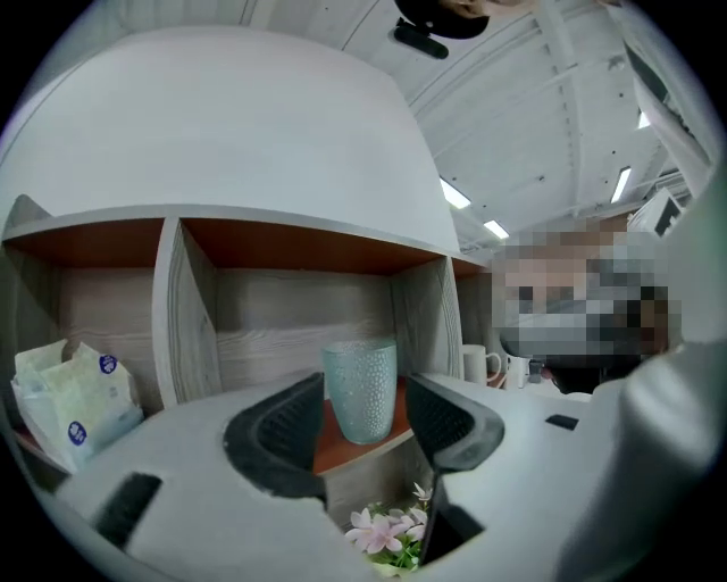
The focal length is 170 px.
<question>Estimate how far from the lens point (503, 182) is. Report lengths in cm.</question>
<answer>Around 193.6 cm.</answer>
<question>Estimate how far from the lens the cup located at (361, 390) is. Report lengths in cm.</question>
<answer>Around 14.0 cm.</answer>
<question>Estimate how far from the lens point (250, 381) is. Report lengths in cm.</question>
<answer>Around 19.0 cm.</answer>
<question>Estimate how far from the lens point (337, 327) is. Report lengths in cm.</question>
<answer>Around 27.3 cm.</answer>
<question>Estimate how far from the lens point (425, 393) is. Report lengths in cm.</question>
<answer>Around 8.7 cm.</answer>
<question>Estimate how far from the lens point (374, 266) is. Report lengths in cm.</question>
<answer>Around 27.3 cm.</answer>
